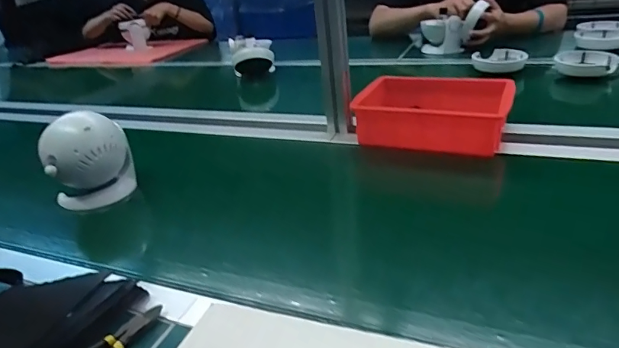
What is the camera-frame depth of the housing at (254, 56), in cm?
125.4
